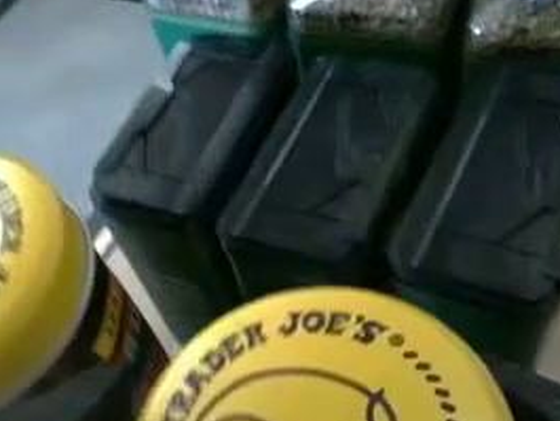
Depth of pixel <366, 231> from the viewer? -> 133 mm
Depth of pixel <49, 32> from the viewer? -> 1988 mm
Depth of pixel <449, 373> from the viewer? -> 80 mm
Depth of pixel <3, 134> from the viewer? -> 1742 mm
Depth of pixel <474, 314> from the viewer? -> 126 mm
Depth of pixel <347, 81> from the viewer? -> 161 mm
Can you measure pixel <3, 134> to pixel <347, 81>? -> 1750 mm
